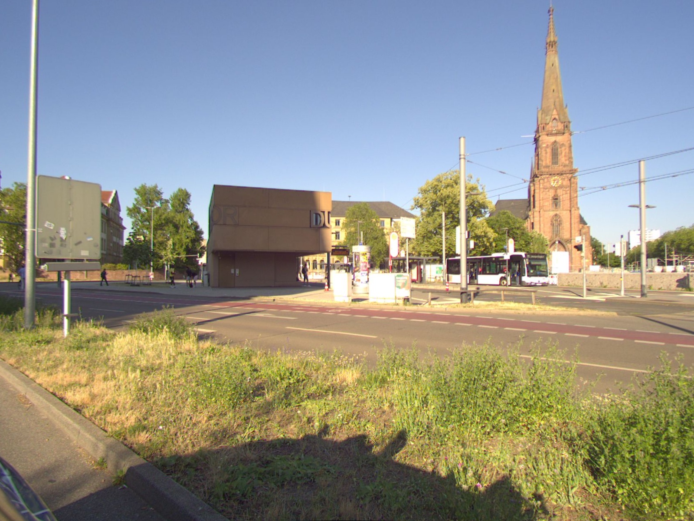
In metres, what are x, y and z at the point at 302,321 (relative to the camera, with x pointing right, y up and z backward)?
(-1.33, -1.77, -12.85)

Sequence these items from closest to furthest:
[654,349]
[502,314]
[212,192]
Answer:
1. [654,349]
2. [502,314]
3. [212,192]

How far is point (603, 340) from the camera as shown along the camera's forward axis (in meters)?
9.10

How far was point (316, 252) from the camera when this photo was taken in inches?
1349

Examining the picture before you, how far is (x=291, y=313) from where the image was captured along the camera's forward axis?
15.4m

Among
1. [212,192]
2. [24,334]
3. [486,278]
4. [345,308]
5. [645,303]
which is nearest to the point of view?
[24,334]

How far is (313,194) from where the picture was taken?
113 ft

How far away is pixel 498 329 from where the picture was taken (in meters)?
10.7

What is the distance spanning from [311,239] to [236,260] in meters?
6.65

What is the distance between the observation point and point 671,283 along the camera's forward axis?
3368 centimetres

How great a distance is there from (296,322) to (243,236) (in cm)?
2117

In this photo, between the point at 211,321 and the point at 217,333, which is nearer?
the point at 217,333

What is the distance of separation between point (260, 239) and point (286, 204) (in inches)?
132

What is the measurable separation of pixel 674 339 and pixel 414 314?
691 cm

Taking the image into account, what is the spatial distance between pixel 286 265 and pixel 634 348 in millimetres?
31135

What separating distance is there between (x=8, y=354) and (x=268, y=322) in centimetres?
656

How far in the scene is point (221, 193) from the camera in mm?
31972

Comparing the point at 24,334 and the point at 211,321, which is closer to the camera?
the point at 24,334

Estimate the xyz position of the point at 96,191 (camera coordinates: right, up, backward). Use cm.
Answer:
(-547, 147, -946)

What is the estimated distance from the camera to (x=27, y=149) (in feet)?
33.9

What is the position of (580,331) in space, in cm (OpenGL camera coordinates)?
(555, -164, -1030)

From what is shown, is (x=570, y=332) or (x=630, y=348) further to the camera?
(x=570, y=332)

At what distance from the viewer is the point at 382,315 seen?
1418 centimetres
